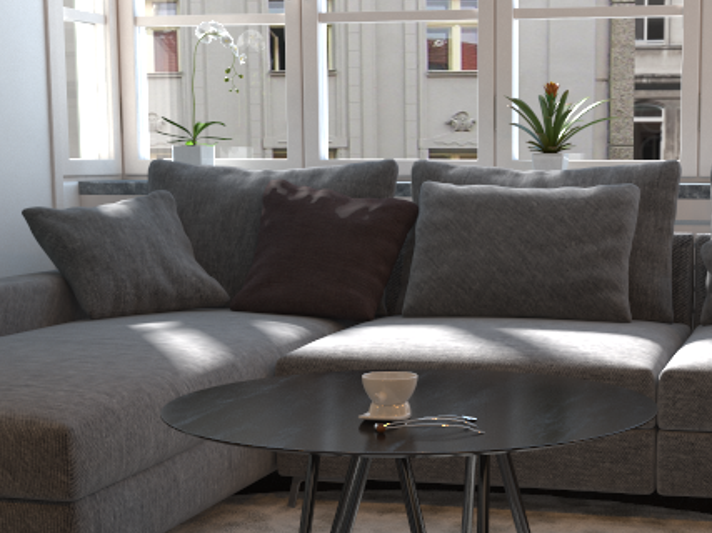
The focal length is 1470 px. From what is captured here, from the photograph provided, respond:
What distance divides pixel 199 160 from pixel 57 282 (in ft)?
3.11

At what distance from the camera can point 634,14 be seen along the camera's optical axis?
4.87 meters

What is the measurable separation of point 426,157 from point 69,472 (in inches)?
2372

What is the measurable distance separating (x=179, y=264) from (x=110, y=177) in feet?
3.52

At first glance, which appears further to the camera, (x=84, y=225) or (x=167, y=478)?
(x=84, y=225)

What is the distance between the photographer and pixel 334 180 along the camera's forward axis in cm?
458

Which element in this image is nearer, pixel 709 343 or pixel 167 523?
pixel 167 523

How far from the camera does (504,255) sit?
4.18 meters

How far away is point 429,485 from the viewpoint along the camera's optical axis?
401 centimetres

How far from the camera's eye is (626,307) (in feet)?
13.3

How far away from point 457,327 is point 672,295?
0.77m

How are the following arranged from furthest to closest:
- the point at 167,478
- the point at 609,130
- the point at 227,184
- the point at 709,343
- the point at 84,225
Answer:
the point at 609,130
the point at 227,184
the point at 84,225
the point at 709,343
the point at 167,478

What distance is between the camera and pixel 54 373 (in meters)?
3.19

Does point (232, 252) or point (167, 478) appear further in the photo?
point (232, 252)

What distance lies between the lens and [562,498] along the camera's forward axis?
3.78 meters

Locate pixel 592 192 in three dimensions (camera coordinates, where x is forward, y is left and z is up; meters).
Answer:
(4.21, -0.68, 0.21)

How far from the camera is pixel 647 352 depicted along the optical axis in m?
3.60

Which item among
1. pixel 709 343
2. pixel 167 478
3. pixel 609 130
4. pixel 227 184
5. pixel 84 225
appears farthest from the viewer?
pixel 609 130

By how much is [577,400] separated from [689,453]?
3.11 ft

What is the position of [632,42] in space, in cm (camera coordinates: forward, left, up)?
(5878, -1104, 893)

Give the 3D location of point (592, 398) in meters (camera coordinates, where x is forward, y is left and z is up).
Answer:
(2.56, -0.42, -0.23)

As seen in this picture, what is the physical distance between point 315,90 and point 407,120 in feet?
191

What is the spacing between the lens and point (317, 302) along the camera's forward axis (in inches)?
168
